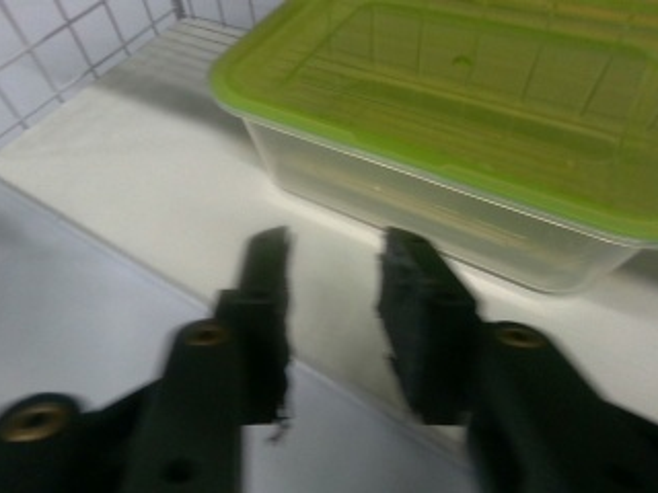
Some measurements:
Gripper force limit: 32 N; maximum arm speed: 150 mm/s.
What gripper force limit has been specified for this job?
The specified gripper force limit is 32 N.

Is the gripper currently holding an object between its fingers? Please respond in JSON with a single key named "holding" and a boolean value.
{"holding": false}

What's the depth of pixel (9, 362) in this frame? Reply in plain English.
Close to 0.157 meters.

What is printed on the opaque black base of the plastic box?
The base is translucent, not opaque black.

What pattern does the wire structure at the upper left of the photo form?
The wires cross one another to form a grid.

